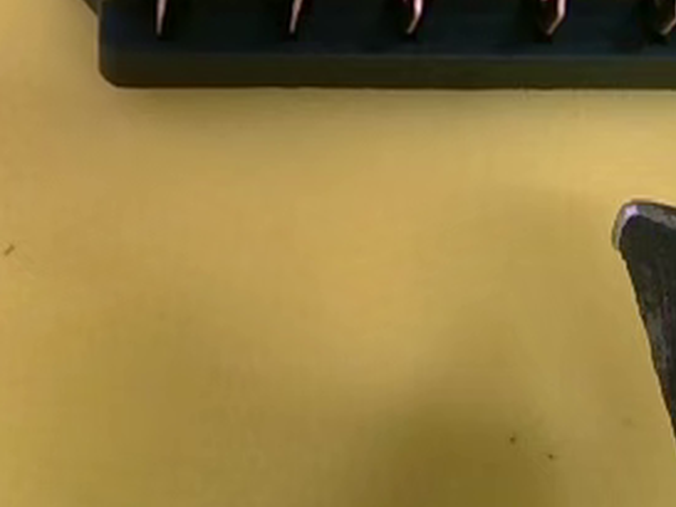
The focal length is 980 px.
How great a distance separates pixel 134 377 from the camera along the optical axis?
108 millimetres

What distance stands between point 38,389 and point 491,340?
51 millimetres

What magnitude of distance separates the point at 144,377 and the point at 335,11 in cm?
5.1

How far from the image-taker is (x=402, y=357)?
114 millimetres

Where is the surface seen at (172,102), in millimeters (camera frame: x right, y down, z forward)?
(-22, -20, 124)

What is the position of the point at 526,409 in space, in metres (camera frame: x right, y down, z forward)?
(0.020, 0.017, 0.113)

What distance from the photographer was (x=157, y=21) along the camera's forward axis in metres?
0.116

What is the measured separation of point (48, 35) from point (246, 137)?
0.030 metres

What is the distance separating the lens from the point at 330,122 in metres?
0.127

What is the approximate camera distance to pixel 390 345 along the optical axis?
0.114 meters

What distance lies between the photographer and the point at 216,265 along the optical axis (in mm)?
116

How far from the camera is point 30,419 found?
0.104 metres

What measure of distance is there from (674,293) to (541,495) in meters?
0.028

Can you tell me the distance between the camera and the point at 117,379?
0.353ft

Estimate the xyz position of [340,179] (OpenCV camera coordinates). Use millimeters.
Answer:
(0, -10, 124)

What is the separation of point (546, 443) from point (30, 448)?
0.055 metres

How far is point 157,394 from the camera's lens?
0.108m
